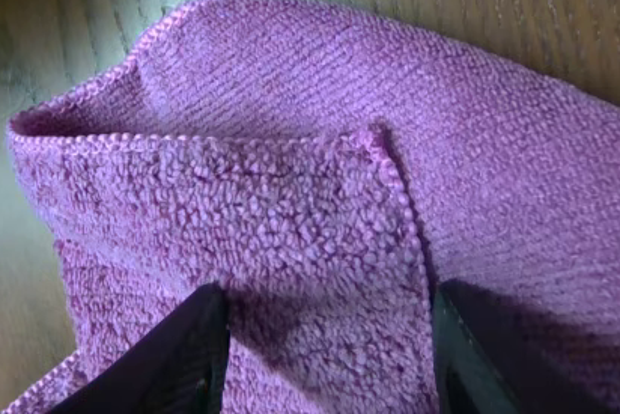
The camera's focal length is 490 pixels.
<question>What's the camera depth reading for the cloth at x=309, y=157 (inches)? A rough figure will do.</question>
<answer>4 inches</answer>
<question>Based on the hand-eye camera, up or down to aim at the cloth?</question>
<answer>up</answer>
